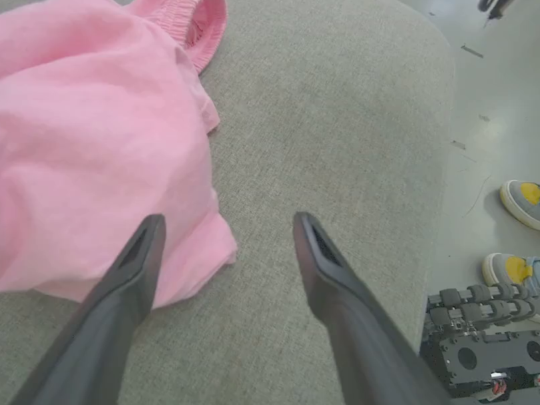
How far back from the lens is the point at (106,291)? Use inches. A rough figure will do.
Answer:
Around 3 inches
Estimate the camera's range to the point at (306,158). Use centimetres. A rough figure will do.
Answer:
Around 23 centimetres
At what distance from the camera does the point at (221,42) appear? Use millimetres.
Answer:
Around 263 millimetres
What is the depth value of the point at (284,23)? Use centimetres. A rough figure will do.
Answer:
Around 31 centimetres
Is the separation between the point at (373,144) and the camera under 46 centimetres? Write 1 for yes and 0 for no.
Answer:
1
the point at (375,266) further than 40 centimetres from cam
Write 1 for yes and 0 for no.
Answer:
0
